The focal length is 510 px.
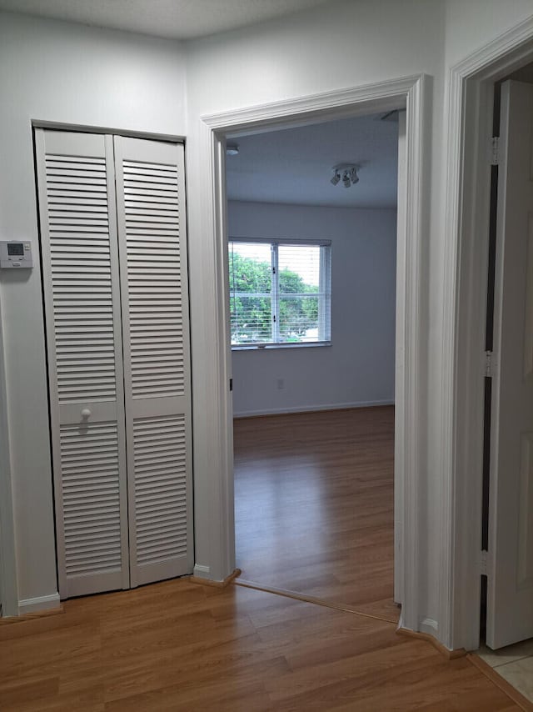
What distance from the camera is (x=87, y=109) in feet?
7.14

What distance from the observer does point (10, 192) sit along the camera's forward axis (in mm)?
2107

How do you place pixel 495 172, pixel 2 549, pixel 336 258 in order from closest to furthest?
pixel 495 172, pixel 2 549, pixel 336 258

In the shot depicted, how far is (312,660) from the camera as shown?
191 centimetres

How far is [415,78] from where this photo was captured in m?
1.88

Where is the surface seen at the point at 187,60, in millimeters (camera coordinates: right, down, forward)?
(-355, -1333, 2289)

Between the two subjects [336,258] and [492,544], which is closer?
[492,544]

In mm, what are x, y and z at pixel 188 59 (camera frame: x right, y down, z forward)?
(-351, -1336, 2287)

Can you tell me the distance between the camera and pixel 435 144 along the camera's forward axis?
188 centimetres

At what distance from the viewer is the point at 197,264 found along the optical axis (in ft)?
7.74

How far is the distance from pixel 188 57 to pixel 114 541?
2.24 meters

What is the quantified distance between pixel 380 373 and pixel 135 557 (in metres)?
4.84

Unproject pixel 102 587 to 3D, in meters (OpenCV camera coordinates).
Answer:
(-0.77, 1.08, 2.37)

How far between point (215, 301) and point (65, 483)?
1.06 meters

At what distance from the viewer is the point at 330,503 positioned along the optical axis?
3.45 m

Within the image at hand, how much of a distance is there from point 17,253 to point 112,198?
468mm

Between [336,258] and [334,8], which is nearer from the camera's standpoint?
[334,8]

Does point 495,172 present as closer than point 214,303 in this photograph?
Yes

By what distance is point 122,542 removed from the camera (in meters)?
2.37

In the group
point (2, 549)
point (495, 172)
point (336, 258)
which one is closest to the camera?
point (495, 172)

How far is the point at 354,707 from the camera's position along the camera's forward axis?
5.50ft

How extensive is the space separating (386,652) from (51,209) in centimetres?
226

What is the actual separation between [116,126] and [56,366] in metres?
1.08
